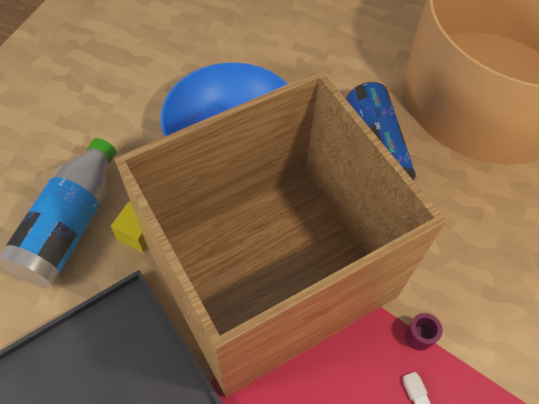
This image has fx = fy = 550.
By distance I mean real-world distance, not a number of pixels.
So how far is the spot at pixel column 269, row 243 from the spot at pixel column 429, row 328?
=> 18.8cm
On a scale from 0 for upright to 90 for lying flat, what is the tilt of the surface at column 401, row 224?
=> 0°
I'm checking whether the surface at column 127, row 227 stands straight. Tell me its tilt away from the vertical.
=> 90°
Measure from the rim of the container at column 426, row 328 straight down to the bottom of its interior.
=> 2.5cm
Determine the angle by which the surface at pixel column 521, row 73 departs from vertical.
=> 90°
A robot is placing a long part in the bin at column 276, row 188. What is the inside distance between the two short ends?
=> 19.3cm
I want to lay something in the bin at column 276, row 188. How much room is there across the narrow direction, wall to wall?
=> 17.1cm
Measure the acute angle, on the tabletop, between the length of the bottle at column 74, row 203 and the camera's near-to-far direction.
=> 17°
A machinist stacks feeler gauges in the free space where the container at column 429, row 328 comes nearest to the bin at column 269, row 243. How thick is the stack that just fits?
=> 3.0cm
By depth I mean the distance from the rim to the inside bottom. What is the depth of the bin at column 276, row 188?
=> 16.4cm
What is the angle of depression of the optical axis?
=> 60°
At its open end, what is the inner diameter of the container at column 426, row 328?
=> 2.2cm
